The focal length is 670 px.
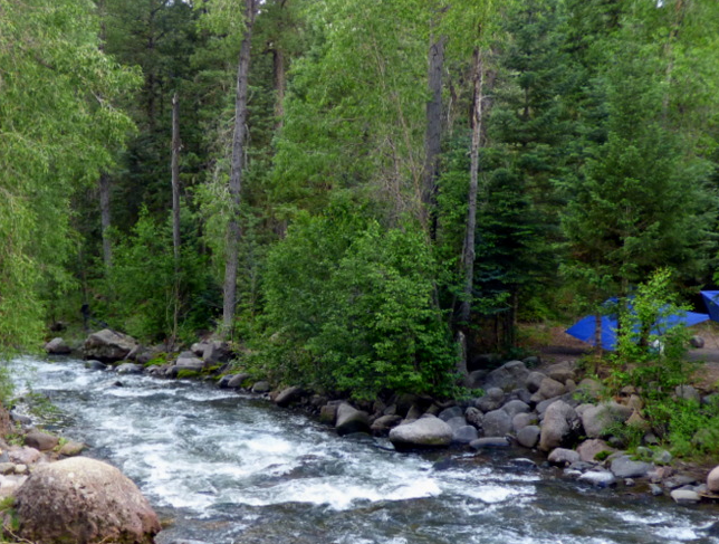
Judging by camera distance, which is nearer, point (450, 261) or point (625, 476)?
point (625, 476)

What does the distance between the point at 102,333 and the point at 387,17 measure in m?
15.8

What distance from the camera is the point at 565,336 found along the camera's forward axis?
2186 cm

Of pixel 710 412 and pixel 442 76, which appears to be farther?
pixel 442 76

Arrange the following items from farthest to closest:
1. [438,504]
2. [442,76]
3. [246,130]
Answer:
[246,130] → [442,76] → [438,504]

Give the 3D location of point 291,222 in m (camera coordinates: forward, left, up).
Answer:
(22.47, 2.23, 1.63)

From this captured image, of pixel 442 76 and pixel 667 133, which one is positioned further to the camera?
pixel 442 76

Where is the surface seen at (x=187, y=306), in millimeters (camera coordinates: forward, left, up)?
(26522, 6664, -1332)

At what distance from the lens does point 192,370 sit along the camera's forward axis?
2185 cm

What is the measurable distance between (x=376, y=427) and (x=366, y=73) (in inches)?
364

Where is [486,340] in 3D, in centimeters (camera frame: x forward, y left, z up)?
(1938, -367, -197)

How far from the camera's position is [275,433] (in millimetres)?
14456

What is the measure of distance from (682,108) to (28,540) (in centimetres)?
2490

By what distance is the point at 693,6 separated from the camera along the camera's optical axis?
23.9 m

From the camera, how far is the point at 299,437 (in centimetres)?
1422

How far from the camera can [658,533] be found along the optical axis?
8.87m

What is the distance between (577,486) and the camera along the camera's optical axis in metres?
11.1

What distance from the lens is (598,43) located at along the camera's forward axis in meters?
22.7

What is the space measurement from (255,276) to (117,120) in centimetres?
1113

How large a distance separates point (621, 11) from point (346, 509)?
22.2 m

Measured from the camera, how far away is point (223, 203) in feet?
74.7

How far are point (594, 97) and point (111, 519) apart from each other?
1584cm

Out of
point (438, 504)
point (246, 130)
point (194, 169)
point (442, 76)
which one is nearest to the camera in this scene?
point (438, 504)
